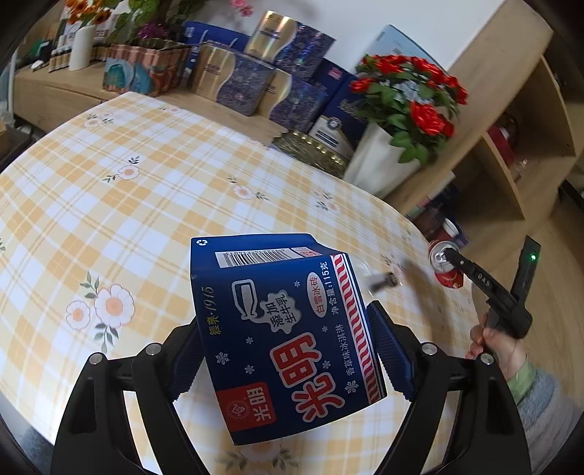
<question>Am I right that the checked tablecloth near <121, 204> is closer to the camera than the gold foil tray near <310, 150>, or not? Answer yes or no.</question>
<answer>yes</answer>
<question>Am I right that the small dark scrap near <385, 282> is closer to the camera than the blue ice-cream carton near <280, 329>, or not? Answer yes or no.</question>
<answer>no</answer>
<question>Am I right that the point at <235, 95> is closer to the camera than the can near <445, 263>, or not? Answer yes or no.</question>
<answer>no</answer>
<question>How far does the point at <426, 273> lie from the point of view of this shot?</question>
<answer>47.3 cm</answer>
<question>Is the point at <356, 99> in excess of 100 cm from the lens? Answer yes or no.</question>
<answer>no</answer>
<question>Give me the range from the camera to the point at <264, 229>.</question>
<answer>29.1 cm</answer>
